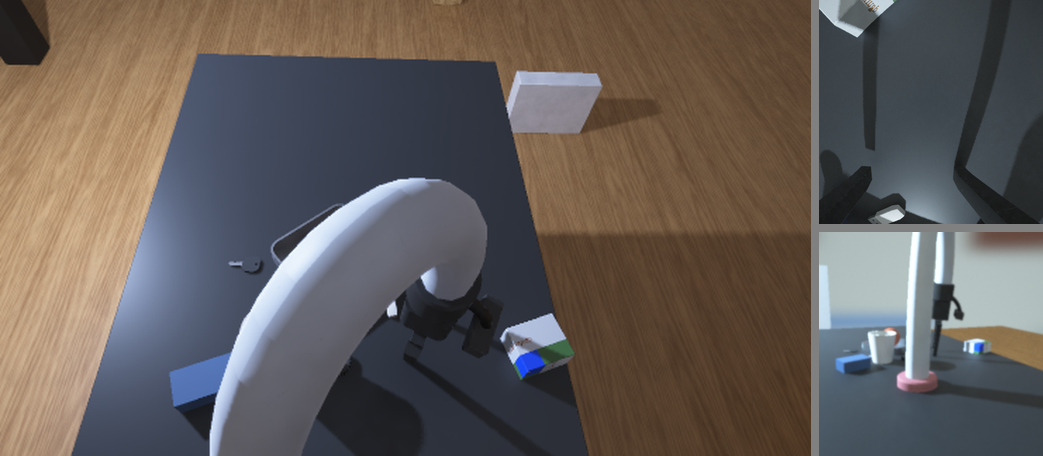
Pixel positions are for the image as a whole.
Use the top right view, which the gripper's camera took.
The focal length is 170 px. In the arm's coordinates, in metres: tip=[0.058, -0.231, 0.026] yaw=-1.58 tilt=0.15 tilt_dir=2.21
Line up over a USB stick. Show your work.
USB stick: pixel (887, 215)
Where the gripper would land: (913, 170)
Gap right in the picture ≈ -0.024 m
Gap up in the picture ≈ -0.049 m
Picture right, in the arm's axes = (cos(yaw), sin(yaw)) = (cos(-1.58), sin(-1.58)) = (-0.009, -1.000)
Picture up, in the arm's axes = (-sin(yaw), cos(yaw)) = (1.000, -0.009)
Move = gap right × picture right + gap up × picture up = -0.024 × (-0.009, -1.000) + (-0.049) × (1.000, -0.009) = (-0.049, 0.024) m
Goal = tip + move = (0.058, -0.231) + (-0.049, 0.024) = (0.009, -0.207) m
Distance to move = √((-0.049)² + 0.024²) = 0.055 m
Lined up already (within 0.02 m)? 0.055 ≥ 0.02, so no
